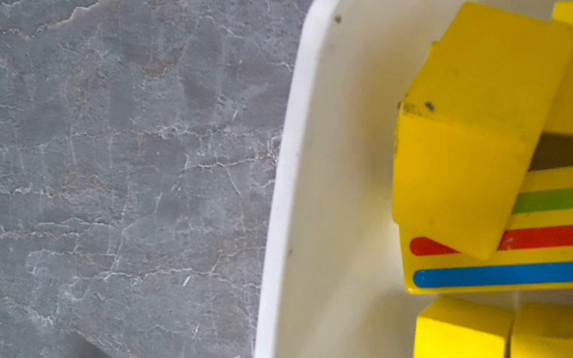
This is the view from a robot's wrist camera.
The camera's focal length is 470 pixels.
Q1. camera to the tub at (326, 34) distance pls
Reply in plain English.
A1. In this image, the depth of the tub at (326, 34) is roughly 4.5 inches.

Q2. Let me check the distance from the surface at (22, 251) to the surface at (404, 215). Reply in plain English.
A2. The Euclidean distance from the surface at (22, 251) to the surface at (404, 215) measures 8.9 inches.

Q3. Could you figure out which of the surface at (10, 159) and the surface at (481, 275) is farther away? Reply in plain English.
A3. Between the surface at (10, 159) and the surface at (481, 275), the one lying at greater depth is the surface at (10, 159).

